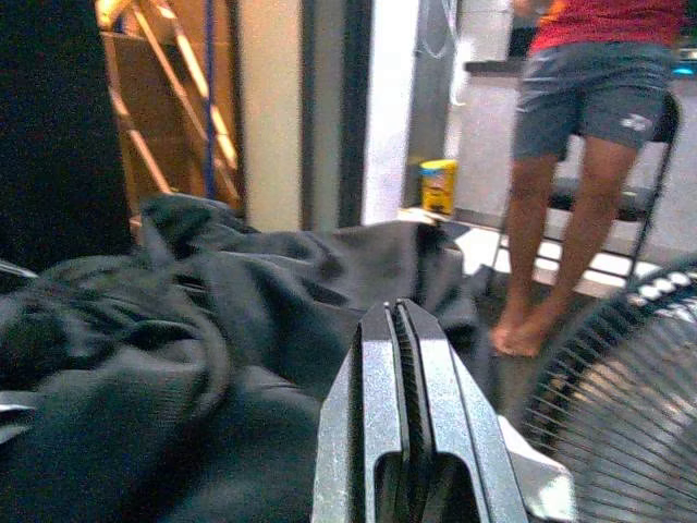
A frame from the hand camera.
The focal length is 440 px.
How far off is the surface at [104, 378] from whoever took this picture in mm? -> Roughly 122 millimeters.
I'd like to know which is nearer the camera: the surface at [123, 398] or the surface at [679, 454]. -> The surface at [123, 398] is closer to the camera.
Checking: how far is the surface at [660, 43] from my camera right now in mm? -> That's 1012 millimeters.
